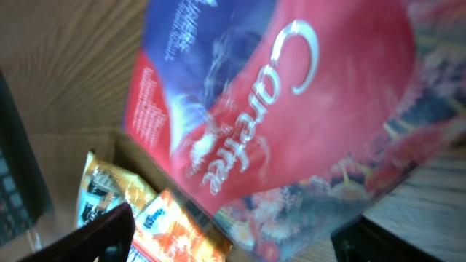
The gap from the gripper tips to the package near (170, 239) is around 5.0 inches.
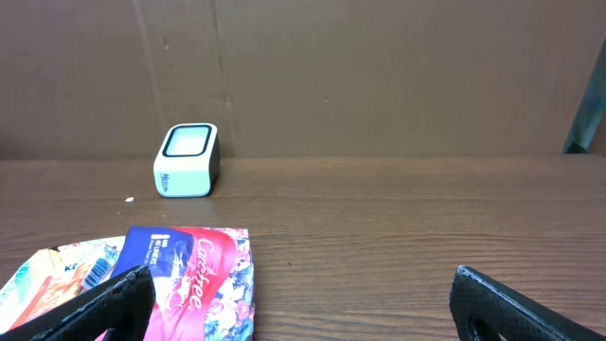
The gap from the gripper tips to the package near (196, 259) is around 8.1 inches.
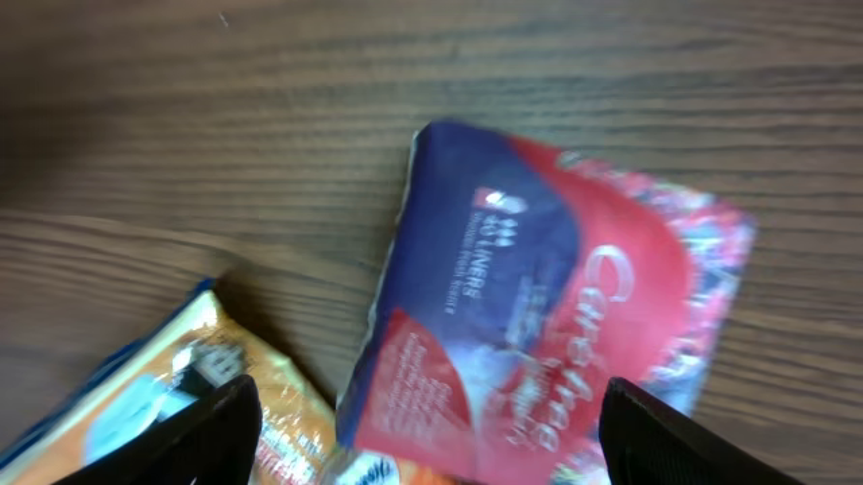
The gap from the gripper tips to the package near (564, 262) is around 3.0 inches.
